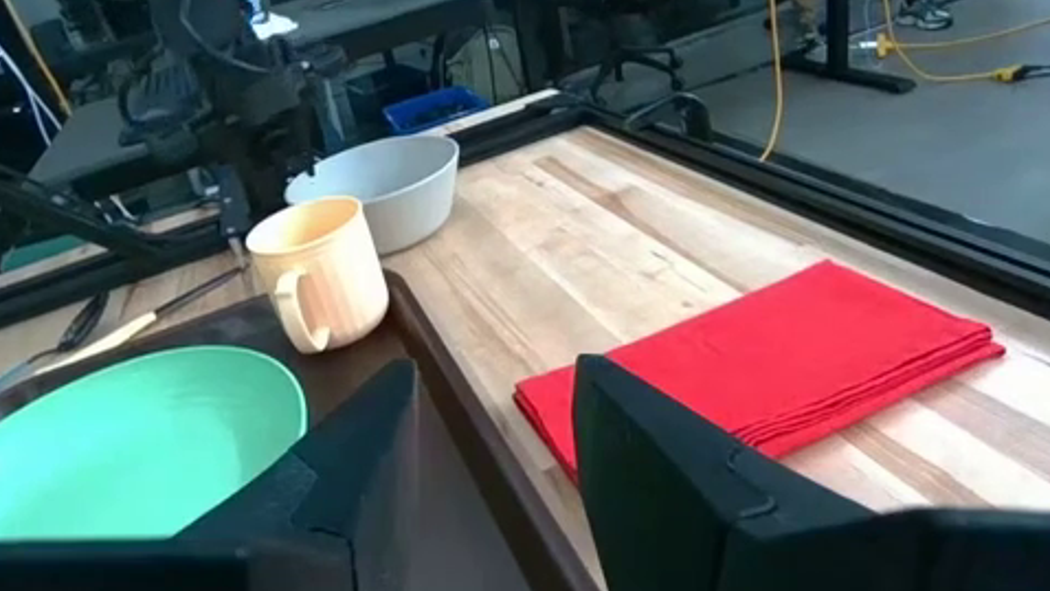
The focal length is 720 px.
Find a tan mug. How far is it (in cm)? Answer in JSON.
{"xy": [310, 247], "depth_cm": 47.1}
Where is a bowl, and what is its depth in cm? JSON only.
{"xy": [403, 196], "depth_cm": 60.7}
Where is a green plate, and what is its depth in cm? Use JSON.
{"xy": [126, 455], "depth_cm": 46.3}
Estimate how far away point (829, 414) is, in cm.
34.1
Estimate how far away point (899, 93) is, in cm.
279.4
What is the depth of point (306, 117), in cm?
60.6
